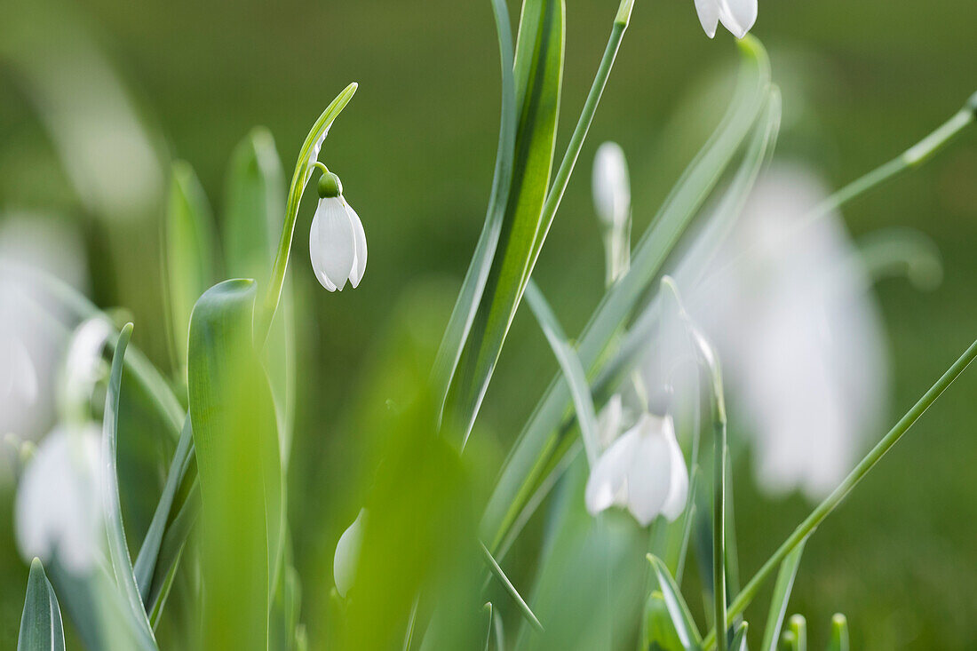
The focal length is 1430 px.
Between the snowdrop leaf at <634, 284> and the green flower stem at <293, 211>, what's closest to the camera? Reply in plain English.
For the snowdrop leaf at <634, 284> versus the green flower stem at <293, 211>, closer to the camera is the green flower stem.
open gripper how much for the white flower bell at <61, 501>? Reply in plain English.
The white flower bell at <61, 501> measures 1.4 centimetres across.
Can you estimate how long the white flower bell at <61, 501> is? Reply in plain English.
Along its longest axis, the white flower bell at <61, 501> measures 2.1 centimetres.
